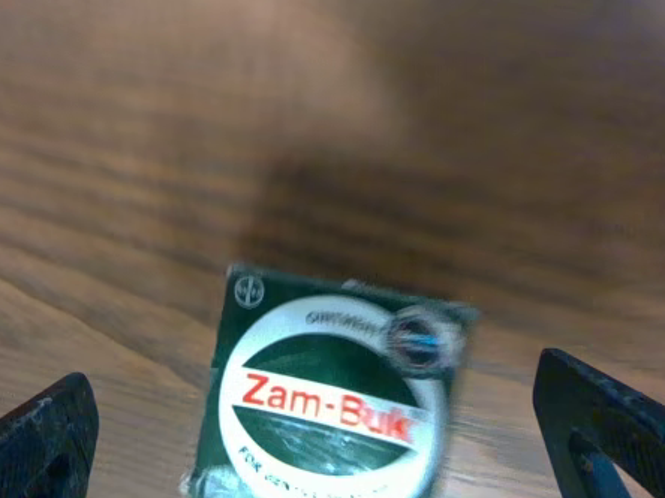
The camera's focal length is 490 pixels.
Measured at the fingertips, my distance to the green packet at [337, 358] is 1.0 inches.
